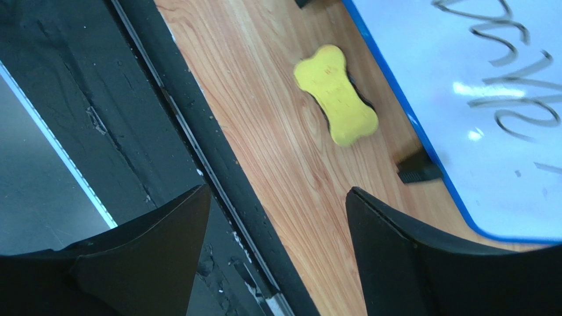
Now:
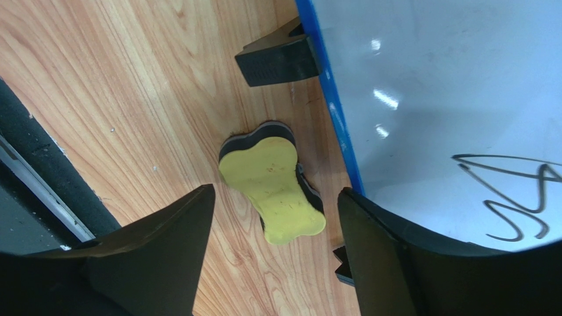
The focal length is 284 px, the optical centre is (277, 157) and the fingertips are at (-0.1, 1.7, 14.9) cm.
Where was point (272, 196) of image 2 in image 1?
[331, 95]
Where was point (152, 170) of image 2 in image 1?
[251, 99]
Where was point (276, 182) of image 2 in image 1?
[333, 82]
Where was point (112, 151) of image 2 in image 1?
[228, 87]
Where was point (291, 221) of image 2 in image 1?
[350, 120]
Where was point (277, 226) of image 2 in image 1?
[339, 125]
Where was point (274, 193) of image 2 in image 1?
[332, 92]
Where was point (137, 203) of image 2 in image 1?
[242, 129]
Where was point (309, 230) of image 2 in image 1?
[365, 128]
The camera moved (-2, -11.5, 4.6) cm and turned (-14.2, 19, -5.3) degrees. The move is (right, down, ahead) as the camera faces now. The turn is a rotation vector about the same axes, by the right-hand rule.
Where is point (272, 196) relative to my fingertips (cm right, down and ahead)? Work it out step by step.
Same point in image 1: (331, 95)
Lens distortion: small
With the camera's turn undone = (331, 95) rotated by (14.2, -19, 5.3) degrees = (246, 17)
Disparity in y = 17 - 196 = -179 px
Pixels from centre = 17 - 157 = -140 px
Depth = (focal length * move down - pixels from centre * move ahead) / disparity = (284 * (-11.5) - (-140) * 4.6) / (-179) = (-3266 - (-644)) / (-179) = -2622 / (-179) = 14.6 cm
Right of the camera = (x - centre x) * depth / focal length = (272 - 277) * 14.6 / 284 = -0.3 cm
Down from the camera = (y - centre y) * depth / focal length = (196 - 157) * 14.6 / 284 = 2.0 cm
Offset = (right, down, depth) - fingertips = (-0.3, 2.0, 14.6) - (-0.1, 1.7, 14.9) = (-0.2, 0.3, -0.3) cm
Between the fingers? yes
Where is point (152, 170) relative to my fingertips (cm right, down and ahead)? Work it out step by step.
Same point in image 1: (251, 99)
Lens distortion: small
With the camera's turn undone = (251, 99) rotated by (14.2, -19, 5.3) degrees = (152, 2)
Disparity in y = 2 - 170 = -168 px
Pixels from centre = 2 - 157 = -155 px
Depth = (focal length * move down - pixels from centre * move ahead) / disparity = (284 * (-11.5) - (-155) * 4.6) / (-168) = (-3266 - (-713)) / (-168) = -2553 / (-168) = 15.2 cm
Right of the camera = (x - centre x) * depth / focal length = (152 - 277) * 15.2 / 284 = -6.7 cm
Down from the camera = (y - centre y) * depth / focal length = (170 - 157) * 15.2 / 284 = 0.7 cm
Offset = (right, down, depth) - fingertips = (-6.7, 0.7, 15.2) - (-0.1, 1.7, 14.9) = (-6.6, -1.0, 0.3) cm
Between the fingers? no
